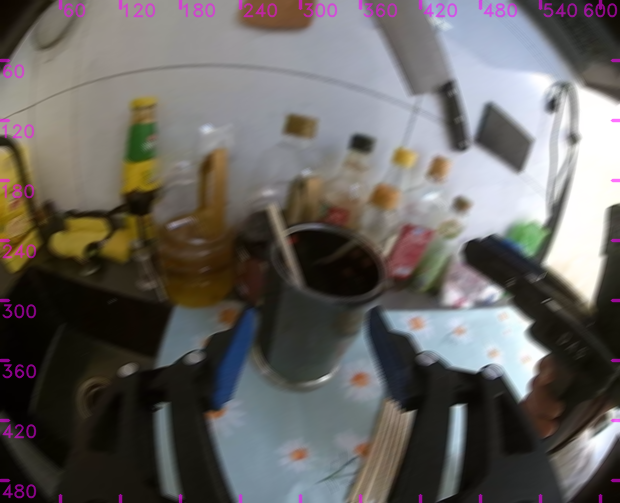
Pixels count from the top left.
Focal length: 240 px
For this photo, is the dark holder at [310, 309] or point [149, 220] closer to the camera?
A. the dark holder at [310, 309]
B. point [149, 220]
A. the dark holder at [310, 309]
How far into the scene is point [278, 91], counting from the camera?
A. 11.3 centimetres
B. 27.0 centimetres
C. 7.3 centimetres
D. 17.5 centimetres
B. 27.0 centimetres
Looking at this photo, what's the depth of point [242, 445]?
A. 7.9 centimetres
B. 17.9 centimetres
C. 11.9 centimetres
B. 17.9 centimetres
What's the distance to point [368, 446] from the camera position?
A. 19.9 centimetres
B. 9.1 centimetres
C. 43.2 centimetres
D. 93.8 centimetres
A. 19.9 centimetres
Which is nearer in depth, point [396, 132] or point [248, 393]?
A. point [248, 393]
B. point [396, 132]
A. point [248, 393]
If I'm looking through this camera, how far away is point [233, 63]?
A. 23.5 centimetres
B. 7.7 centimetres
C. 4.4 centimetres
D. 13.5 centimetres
A. 23.5 centimetres
